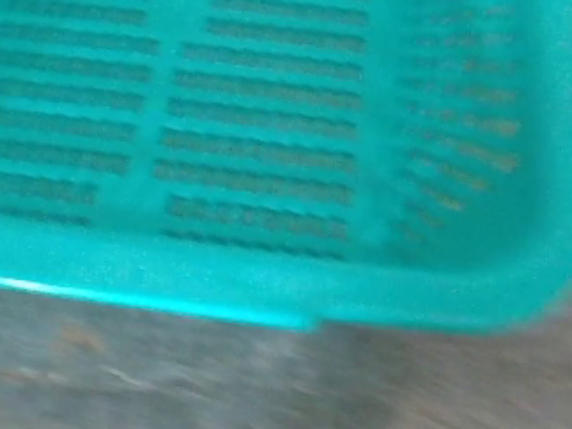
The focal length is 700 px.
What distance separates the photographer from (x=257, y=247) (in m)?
0.268

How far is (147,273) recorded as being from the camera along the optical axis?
152mm

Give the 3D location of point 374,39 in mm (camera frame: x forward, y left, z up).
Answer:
(312, -38, 77)

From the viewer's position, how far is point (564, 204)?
16.7 centimetres

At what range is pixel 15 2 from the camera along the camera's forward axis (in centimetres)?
30.7

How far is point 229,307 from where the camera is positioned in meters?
0.151

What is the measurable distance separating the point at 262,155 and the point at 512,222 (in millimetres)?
126

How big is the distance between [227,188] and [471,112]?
0.321 ft

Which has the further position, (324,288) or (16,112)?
(16,112)

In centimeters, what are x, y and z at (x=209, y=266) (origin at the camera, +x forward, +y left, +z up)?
(15.3, 1.7, -1.2)

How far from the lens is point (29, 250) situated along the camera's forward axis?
152mm

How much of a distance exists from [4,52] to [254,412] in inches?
7.35

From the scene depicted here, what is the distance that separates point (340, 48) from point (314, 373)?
0.469 feet

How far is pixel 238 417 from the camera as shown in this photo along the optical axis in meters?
0.241

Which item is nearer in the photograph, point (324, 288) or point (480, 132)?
point (324, 288)

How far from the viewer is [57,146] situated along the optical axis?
280mm

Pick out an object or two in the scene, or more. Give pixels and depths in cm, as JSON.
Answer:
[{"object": "teal basket", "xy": [108, 286], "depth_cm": 15.0}]

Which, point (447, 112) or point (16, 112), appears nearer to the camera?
point (447, 112)
